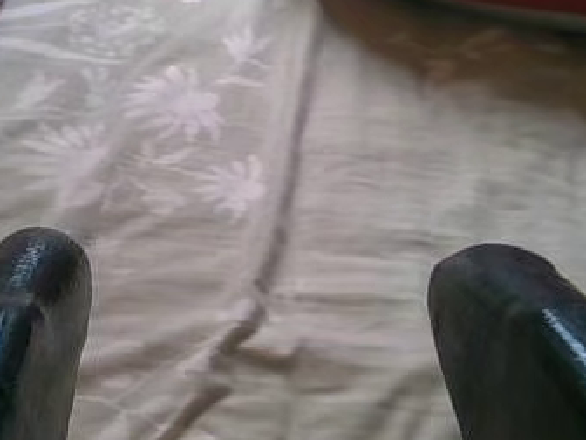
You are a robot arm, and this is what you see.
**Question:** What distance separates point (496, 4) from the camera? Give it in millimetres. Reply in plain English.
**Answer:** Point (496, 4) has a depth from the camera of 694 mm.

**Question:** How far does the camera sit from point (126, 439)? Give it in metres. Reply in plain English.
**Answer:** The estimated depth of point (126, 439) from the camera is 0.370 m.

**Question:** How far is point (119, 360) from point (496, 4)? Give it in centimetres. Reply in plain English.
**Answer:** The distance from point (119, 360) to point (496, 4) is 50.4 cm.

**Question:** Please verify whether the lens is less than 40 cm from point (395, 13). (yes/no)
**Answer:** no

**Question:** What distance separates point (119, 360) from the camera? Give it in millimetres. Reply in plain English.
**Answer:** Seen from the camera, point (119, 360) lies at a depth of 399 mm.

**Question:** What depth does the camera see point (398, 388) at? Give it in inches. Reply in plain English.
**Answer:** Point (398, 388) has a depth from the camera of 16.5 in.

